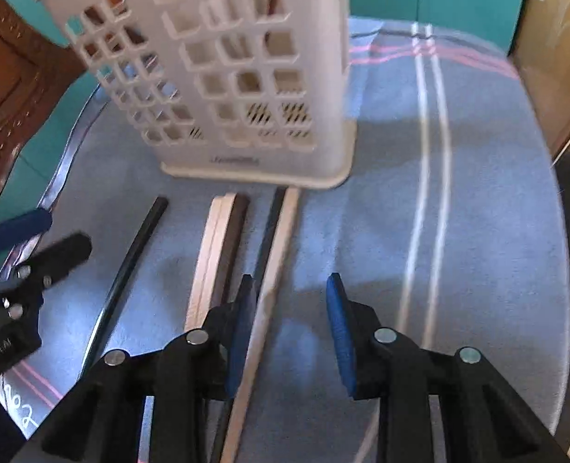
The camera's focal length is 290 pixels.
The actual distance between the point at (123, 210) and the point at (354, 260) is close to 15.7 centimetres.
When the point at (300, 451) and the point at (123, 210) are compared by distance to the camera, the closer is the point at (300, 451).
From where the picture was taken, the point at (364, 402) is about 10.6 centimetres away.
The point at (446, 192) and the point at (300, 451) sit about 14.9 centimetres from each other.
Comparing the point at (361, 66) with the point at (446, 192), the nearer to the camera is the point at (446, 192).
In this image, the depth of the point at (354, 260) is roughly 13.5 centimetres.
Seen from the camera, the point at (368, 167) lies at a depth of 15.5 centimetres.
